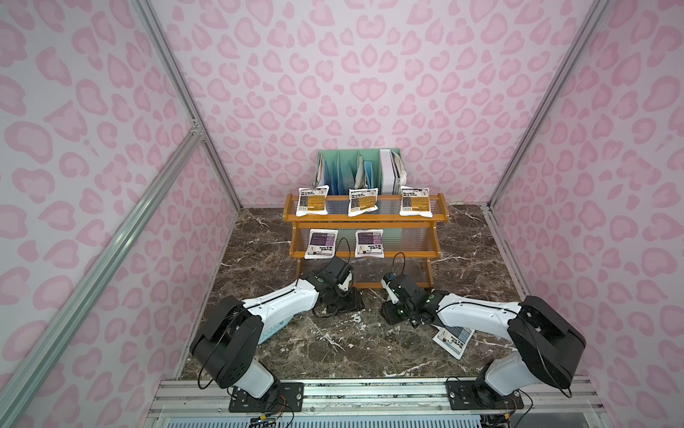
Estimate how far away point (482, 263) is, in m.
1.04
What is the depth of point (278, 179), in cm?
117.2
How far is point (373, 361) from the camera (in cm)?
81.7
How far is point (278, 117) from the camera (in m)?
0.96
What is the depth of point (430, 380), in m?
0.79
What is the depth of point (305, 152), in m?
1.07
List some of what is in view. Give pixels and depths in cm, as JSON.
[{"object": "green file organizer", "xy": [383, 169], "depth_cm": 97.6}]
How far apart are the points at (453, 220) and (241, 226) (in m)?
0.94
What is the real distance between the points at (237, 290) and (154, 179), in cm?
45.0
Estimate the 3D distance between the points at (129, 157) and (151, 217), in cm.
16.0
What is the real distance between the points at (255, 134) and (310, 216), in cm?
44.7
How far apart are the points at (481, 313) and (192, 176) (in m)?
0.99
